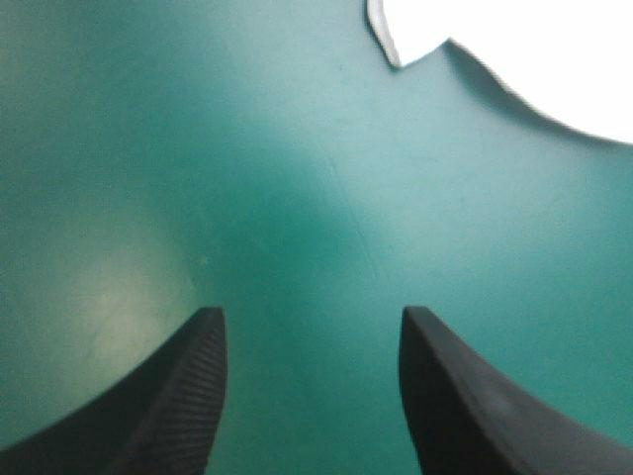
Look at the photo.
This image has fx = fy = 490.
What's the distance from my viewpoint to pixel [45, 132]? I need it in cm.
The distance from the camera to pixel [45, 132] is 22.9 centimetres.
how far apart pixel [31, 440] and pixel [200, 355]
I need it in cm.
Taking depth into account, pixel [31, 440] and pixel [200, 355] are 3.3 centimetres apart.
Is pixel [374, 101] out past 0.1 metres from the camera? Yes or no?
yes
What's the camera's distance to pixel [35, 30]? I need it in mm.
Pixel [35, 30] is at a depth of 223 millimetres.
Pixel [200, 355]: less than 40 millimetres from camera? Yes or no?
no
